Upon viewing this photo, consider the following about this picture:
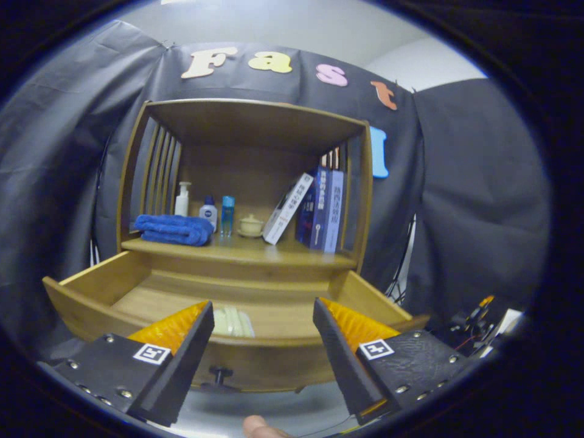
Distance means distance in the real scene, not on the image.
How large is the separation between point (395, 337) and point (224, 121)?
0.59 meters

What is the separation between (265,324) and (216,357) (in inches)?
7.52

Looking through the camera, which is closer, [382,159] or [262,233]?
[262,233]

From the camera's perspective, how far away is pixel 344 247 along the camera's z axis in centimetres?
55.8

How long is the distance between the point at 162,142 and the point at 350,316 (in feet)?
2.06

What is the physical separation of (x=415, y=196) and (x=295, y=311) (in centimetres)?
105.3

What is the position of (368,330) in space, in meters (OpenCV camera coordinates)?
(0.046, 0.071, 0.090)

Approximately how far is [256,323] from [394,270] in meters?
1.07

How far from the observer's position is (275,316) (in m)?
0.36

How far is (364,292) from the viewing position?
35.1 cm

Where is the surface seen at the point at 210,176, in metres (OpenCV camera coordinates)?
(-0.294, -0.182, 0.676)

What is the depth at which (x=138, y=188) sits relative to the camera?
23.82 inches

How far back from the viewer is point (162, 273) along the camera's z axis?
0.42 metres

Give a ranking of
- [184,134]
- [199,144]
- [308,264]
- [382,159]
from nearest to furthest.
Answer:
[308,264] → [184,134] → [199,144] → [382,159]

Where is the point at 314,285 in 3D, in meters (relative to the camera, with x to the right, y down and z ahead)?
(0.065, 0.201, 0.501)

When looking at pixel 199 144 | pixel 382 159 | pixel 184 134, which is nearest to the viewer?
pixel 184 134

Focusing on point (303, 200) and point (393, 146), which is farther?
point (393, 146)

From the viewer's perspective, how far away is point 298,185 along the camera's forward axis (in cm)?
57.9

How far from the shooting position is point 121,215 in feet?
0.99

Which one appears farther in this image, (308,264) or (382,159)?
(382,159)

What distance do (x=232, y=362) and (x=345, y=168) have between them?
0.56 meters

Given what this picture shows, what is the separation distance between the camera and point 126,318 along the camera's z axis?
12.8 cm

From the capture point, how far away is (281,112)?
1.373ft
